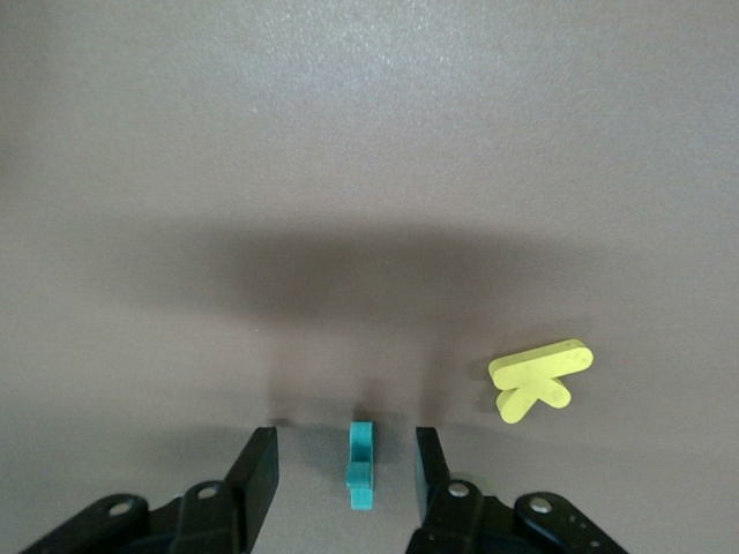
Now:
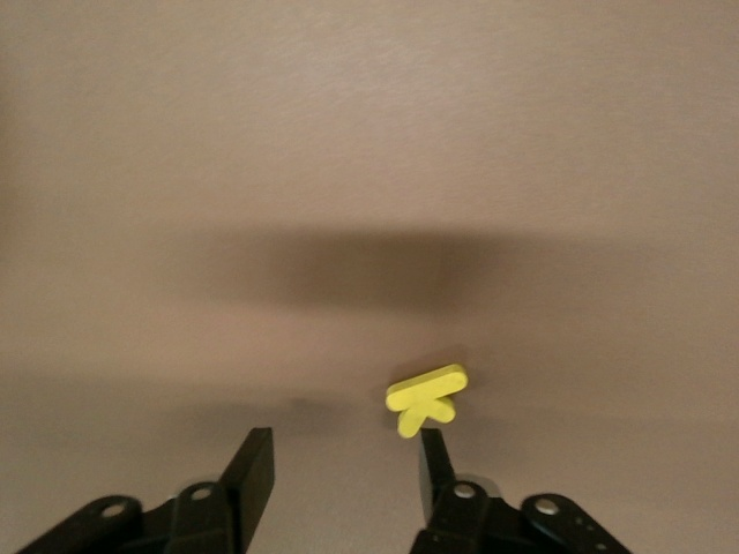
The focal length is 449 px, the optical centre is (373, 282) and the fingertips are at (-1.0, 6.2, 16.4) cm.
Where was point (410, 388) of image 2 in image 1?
[523, 363]
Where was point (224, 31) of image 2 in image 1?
out of view
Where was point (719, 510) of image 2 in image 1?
out of view
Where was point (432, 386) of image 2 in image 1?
[551, 362]
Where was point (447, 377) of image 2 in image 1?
[570, 354]
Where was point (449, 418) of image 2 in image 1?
[563, 403]
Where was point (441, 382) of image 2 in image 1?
[562, 359]
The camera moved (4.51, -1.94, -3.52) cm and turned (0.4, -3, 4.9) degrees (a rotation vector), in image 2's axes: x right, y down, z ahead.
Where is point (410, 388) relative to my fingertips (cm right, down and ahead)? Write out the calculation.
Same point in image 1: (523, 363)
Lens distortion: small
With the camera's turn undone = (523, 363) rotated by (-0.4, 3, -4.9) degrees = (556, 353)
Disparity in x = 556 − 410 = 146 px
Pixels from centre = 556 − 373 = 183 px
Depth = (focal length × move right − pixels from centre × move ahead) ÷ disparity = (449 × 4.51 − 183 × (-3.52)) ÷ 146 = (2024.99 − (-644.16)) ÷ 146 = 2669.15 ÷ 146 = 18.3 cm
Right of the camera = (x − centre x) × depth ÷ focal length = (410 − 373) × 18.3 ÷ 449 = 1.5 cm
Down from the camera = (y − centre y) × depth ÷ focal length = (388 − 282) × 18.3 ÷ 449 = 4.3 cm
From the fingertips = (right, down, depth) − fingertips = (1.5, 4.3, 18.3) − (-1.0, 6.2, 16.4) = (2.5, -1.9, 1.9) cm
Between the fingers? no
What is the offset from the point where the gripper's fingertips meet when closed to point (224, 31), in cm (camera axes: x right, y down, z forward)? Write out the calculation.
Same point in image 1: out of view, so can't triangulate
Depth ≈ 15.4 cm
Right of the camera = (x − centre x) × depth ÷ focal length = (224 − 373) × 15.4 ÷ 449 = -5.1 cm
Down from the camera = (y − centre y) × depth ÷ focal length = (31 − 282) × 15.4 ÷ 449 = -8.6 cm
From the fingertips = (right, down, depth) − fingertips = (-5.1, -8.6, 15.4) − (-1.0, 6.2, 16.4) = (-4.1, -14.8, -1.0) cm
Between the fingers? no
